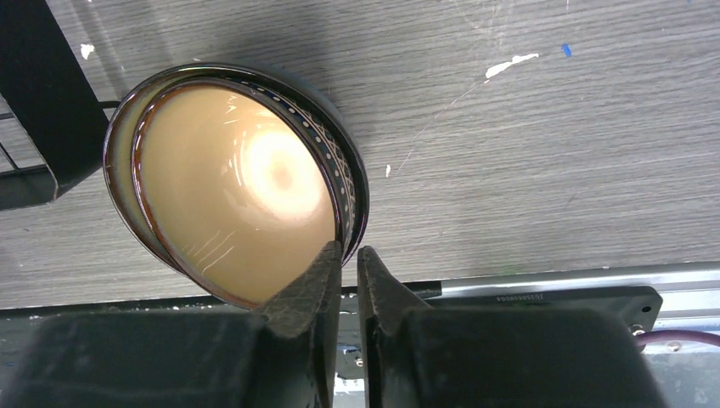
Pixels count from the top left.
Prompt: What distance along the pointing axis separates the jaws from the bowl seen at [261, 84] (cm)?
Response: Roughly 4.4 centimeters.

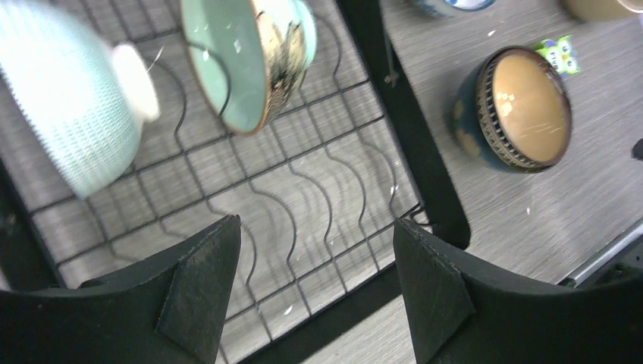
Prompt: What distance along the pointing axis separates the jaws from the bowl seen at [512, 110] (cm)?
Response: Roughly 16.8 centimeters.

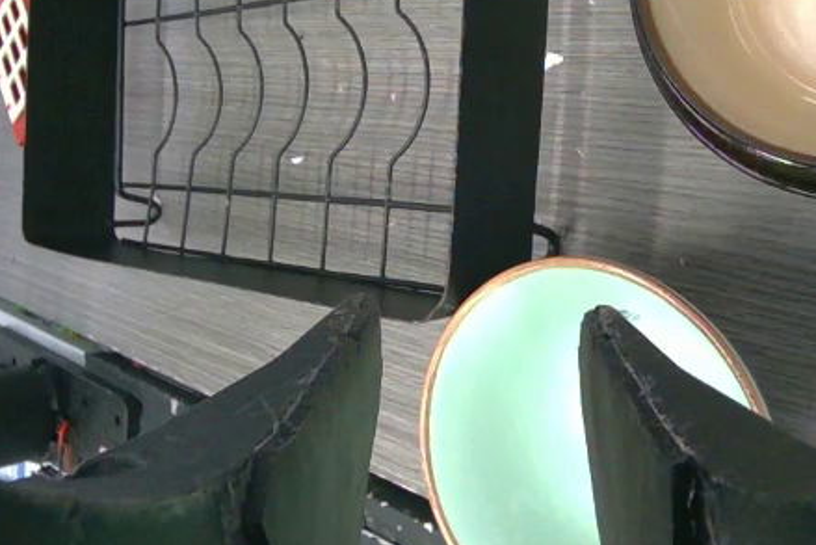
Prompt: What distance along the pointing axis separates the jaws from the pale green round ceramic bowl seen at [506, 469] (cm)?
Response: Roughly 2.9 centimeters.

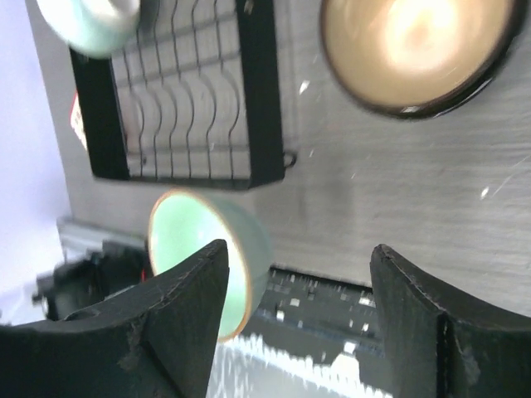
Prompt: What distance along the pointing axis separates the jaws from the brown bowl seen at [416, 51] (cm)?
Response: Roughly 15.9 centimeters.

